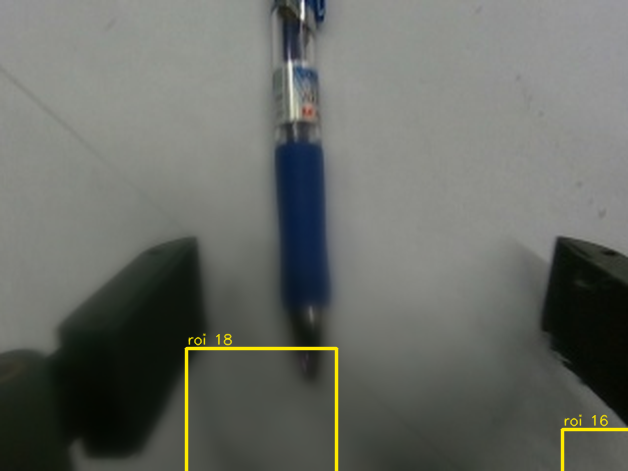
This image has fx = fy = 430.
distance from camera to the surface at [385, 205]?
Approx. 10.7 cm.

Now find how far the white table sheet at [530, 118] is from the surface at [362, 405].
Approx. 8.4 cm.

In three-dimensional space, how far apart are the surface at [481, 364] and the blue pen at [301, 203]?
Approx. 5.8 cm.

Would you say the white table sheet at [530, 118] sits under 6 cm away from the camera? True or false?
False.

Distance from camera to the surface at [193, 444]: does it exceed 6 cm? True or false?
True.

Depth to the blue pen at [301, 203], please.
Approx. 10.0 cm.

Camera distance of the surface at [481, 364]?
Approx. 10.0 cm.

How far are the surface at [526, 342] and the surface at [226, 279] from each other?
Approx. 7.5 cm.

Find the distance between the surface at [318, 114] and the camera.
Approx. 10.7 cm.

